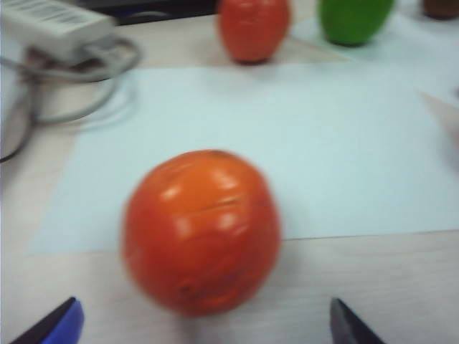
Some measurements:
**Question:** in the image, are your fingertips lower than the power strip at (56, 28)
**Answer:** yes

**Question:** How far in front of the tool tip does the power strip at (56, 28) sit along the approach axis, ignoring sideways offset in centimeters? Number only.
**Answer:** 26.9

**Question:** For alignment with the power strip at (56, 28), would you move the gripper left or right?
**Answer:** left

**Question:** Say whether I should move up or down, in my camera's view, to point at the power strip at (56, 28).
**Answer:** up

